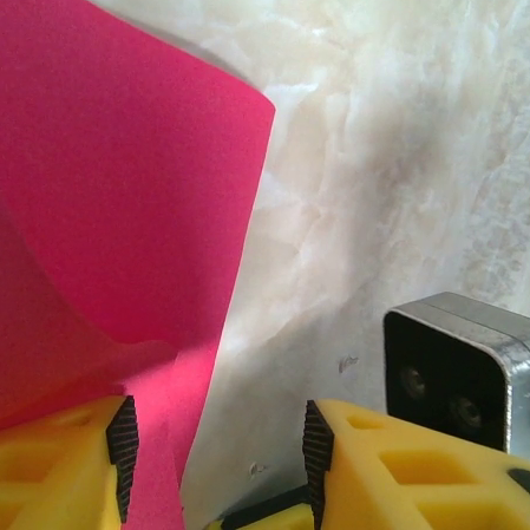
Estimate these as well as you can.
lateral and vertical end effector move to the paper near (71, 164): Left: 0.02 m, up: 0.05 m.
